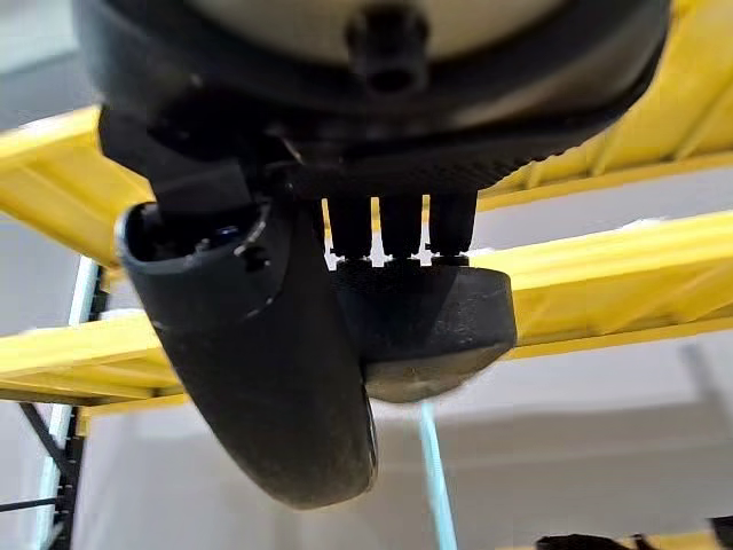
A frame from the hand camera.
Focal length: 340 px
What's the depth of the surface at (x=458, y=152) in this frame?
About 2.4 inches.
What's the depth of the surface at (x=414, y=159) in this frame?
About 2.4 inches.
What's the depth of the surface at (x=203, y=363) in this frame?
About 2.9 inches.
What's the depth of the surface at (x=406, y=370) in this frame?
About 3.9 inches.
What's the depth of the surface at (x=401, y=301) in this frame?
About 4.0 inches.
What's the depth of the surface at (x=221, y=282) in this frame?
About 2.5 inches.
